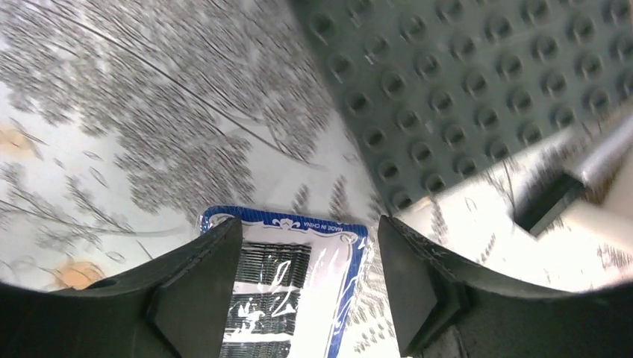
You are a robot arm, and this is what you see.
Q1. Can you see whether the spot at (404, 256) or the spot at (267, 271) is farther from the camera? Return JSON.
A1. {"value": "spot at (267, 271)"}

Q2. The spot at (203, 311) or the spot at (209, 164): which one is farther away from the camera? Return JSON.
A2. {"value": "spot at (209, 164)"}

Q3. Estimate the camera's range to the spot at (575, 53). In metres, please. A rough figure will do. Return JSON.
A3. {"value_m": 0.13}

Q4. How far does the camera sit from the spot at (110, 251) in metres? A rough figure will do. Return JSON.
A4. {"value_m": 0.15}

Q5. What's the depth of the spot at (182, 156) in this frame in metres? A rough figure will do. Return JSON.
A5. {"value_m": 0.14}

Q6. Taking depth into account, what's the distance between the spot at (110, 251) and the spot at (575, 53) in metres? A rough figure will do. Return JSON.
A6. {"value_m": 0.22}

